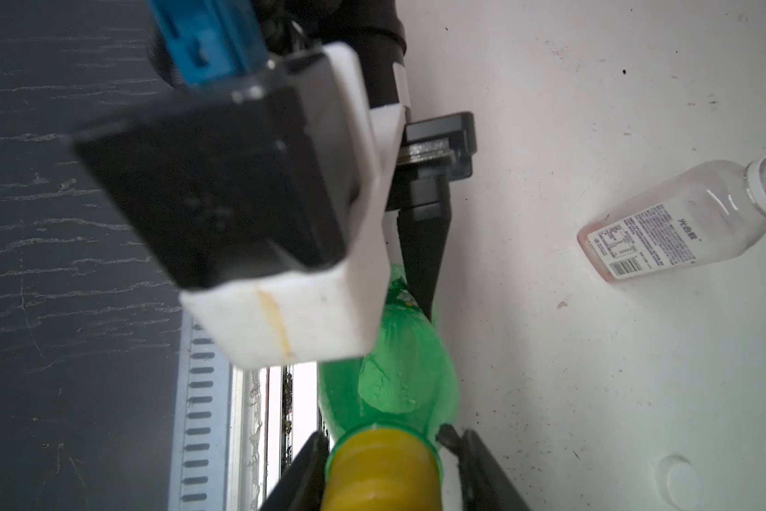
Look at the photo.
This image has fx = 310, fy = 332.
For the wide white plastic screw cap at (678, 484) to line up with the gripper, a person would need to move it in this view to the left.
toward the wide white plastic screw cap at (678, 484), the camera-relative depth direction for the orange-yellow cap at (383, 499): farther
Going from the wide white plastic screw cap at (678, 484) to the green bottle at (394, 461) in camera left/right, up/down and forward/back terms: 274 mm left, 150 mm up and 224 mm back.
The orange-yellow cap at (383, 499), compared to the wide white plastic screw cap at (678, 484), appears on the left side in the image.
